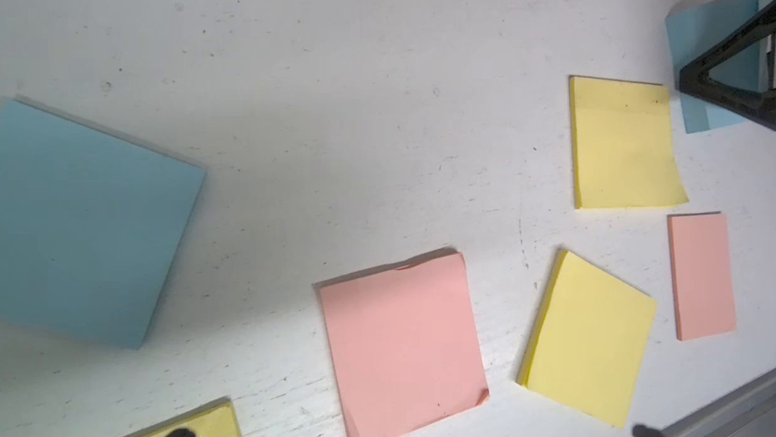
Someone faces the lens and wants the pink note at <400, 316>. Starting from the light blue sticky note at <55, 253>, which way should they reach, their left or right? left
Would nudging the light blue sticky note at <55, 253> leftward in the camera's view give it more room from the pink note at <400, 316>? yes
